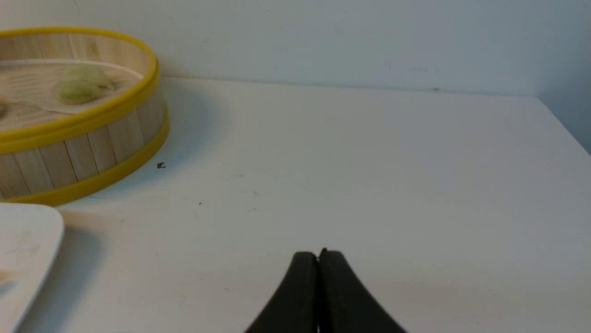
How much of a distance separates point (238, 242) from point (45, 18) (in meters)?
0.41

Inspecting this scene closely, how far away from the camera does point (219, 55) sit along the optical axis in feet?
1.77

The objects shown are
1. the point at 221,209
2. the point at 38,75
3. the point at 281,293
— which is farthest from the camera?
the point at 38,75

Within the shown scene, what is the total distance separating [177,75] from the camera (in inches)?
22.06

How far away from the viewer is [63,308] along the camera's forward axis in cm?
27.2

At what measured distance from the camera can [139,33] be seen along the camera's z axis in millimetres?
528

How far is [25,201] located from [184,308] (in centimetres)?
17.3

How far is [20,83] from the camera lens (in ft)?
1.51

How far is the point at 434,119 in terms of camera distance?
1.625 feet

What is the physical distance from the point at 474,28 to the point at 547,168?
191 mm

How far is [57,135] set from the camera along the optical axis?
1.063 feet

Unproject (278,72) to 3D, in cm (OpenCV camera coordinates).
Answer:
(-3.4, -13.3, 55.2)

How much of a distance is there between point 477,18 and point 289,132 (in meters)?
0.26

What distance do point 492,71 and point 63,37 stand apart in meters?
0.53

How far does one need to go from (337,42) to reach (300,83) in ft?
0.24

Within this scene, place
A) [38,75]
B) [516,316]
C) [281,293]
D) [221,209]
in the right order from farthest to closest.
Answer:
[38,75], [221,209], [516,316], [281,293]

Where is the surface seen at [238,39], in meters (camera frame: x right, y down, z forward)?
(-0.082, -0.169, 0.525)

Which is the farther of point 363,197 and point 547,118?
point 547,118

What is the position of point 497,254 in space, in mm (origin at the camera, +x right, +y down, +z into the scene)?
(150, 62, 326)

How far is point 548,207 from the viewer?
374 mm

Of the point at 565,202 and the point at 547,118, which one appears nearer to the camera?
the point at 565,202

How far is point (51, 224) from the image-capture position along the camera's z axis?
0.30 meters

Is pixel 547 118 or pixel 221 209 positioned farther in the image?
pixel 547 118
